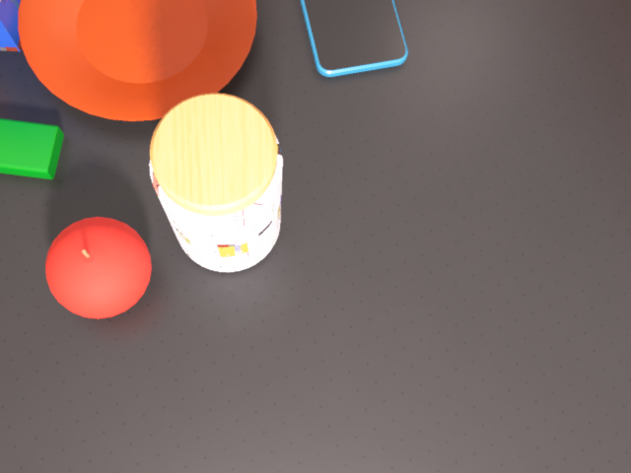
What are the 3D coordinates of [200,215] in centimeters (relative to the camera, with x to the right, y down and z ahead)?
(-6.5, -1.2, 40.6)

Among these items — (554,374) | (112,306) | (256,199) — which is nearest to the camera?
(256,199)

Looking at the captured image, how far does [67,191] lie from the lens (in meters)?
0.534

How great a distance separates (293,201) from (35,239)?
190 millimetres

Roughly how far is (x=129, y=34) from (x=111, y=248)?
0.201 m

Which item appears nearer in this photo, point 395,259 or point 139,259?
point 139,259

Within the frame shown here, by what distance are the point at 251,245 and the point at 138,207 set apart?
11.3 centimetres

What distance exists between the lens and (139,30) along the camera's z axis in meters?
0.571

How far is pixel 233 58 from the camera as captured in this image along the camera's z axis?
21.80 inches

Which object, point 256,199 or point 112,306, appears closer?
point 256,199

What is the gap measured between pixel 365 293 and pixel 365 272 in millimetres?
16

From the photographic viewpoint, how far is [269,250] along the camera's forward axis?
0.521 m

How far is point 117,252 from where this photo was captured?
1.516 ft

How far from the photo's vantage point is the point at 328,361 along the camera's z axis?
1.671 feet

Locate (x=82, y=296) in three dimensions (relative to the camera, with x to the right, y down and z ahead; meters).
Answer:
(-0.149, 0.038, 0.458)

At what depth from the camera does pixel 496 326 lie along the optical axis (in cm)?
52.3

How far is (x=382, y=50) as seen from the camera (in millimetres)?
573
